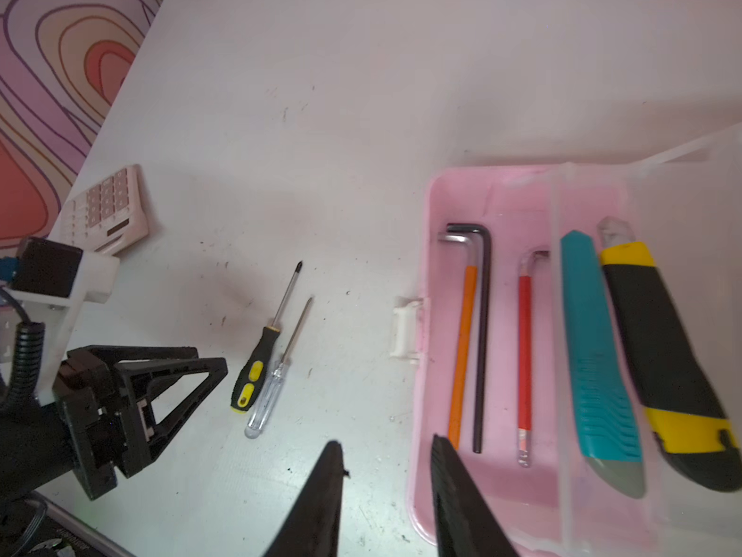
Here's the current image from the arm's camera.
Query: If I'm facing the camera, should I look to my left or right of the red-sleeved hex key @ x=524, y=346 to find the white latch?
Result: right
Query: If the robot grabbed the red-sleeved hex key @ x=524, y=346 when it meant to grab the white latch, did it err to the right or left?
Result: right
